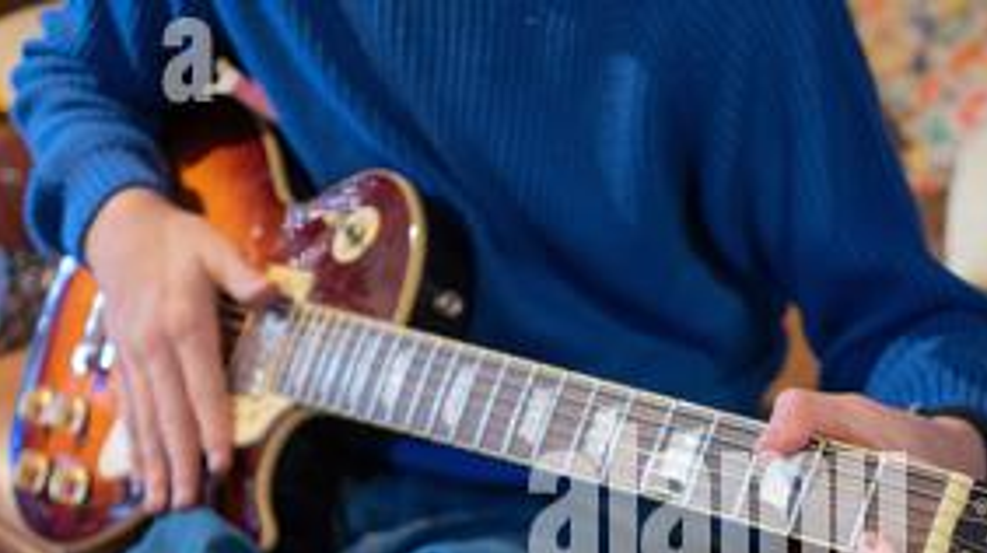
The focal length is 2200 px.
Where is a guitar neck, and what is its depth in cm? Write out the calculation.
Pixel: (596, 432)
Opposite edges: (239, 341), (946, 523)
Size in the image = sqrt((946 - 239)^2 + (523 - 341)^2) = 730 px
Real size: about 38.1 cm
Depth = focal length * real size / size in the image = 2200 * 38.1 / 730 = 114.8 cm
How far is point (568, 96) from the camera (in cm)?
121.3
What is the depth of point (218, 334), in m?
1.347
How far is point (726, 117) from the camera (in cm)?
121.1
